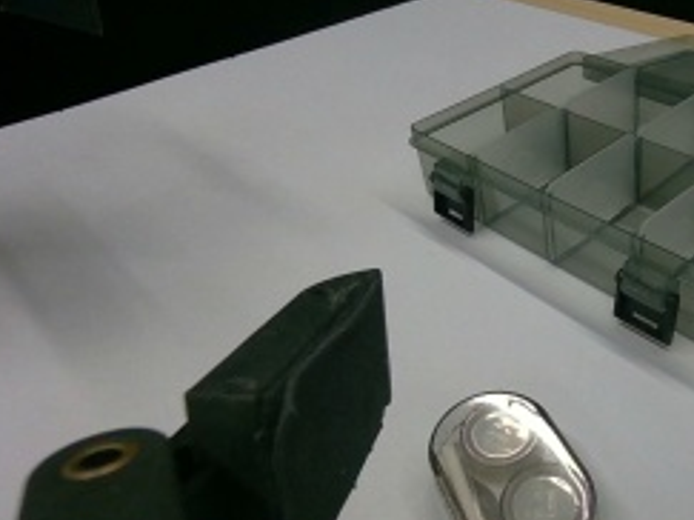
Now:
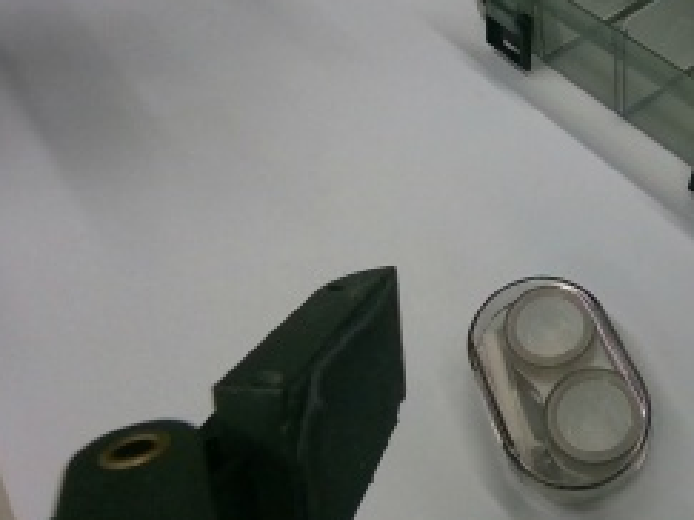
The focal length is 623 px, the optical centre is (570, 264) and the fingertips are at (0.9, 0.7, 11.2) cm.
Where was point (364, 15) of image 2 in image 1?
[327, 197]
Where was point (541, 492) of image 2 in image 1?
out of view
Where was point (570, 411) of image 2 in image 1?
[523, 502]
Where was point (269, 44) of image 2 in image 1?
[247, 223]
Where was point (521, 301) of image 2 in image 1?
[474, 414]
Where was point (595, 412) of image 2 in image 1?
[544, 501]
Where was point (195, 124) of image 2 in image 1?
[177, 291]
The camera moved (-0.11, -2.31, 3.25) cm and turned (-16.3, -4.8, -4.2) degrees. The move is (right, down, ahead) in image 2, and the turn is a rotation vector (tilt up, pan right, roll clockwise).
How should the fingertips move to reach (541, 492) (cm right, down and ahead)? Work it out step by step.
In image 1: out of view, so can't triangulate
Depth by eye: about 16.1 cm
Right of the camera = (x - centre x) * depth / focal length = (541 - 570) * 16.1 / 623 = -0.7 cm
Down from the camera = (y - centre y) * depth / focal length = (492 - 264) * 16.1 / 623 = 5.9 cm
From the fingertips = (right, down, depth) - fingertips = (-0.7, 5.9, 16.1) - (0.9, 0.7, 11.2) = (-1.6, 5.2, 4.9) cm
Would closing now pinch that exact spot? no
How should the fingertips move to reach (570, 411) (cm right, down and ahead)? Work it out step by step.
In image 1: (523, 502)
Lens distortion: small
With the camera's turn undone = (523, 502) rotated by (16.3, 4.8, 4.2) degrees = (567, 312)
Shift in y = 312 - 411 = -99 px
Pixels from centre = 312 - 264 = 48 px
Depth = (focal length * move down - pixels from centre * move ahead) / shift = (623 * (-2.31) - 48 * 3.25) / (-99) = (-1439.13 - 156) / (-99) = -1595.13 / (-99) = 16.1 cm
Right of the camera = (x - centre x) * depth / focal length = (570 - 570) * 16.1 / 623 = 0.0 cm
Down from the camera = (y - centre y) * depth / focal length = (411 - 264) * 16.1 / 623 = 3.8 cm
From the fingertips = (right, down, depth) - fingertips = (0.0, 3.8, 16.1) - (0.9, 0.7, 11.2) = (-0.9, 3.1, 4.9) cm
Would closing now pinch that exact spot? no
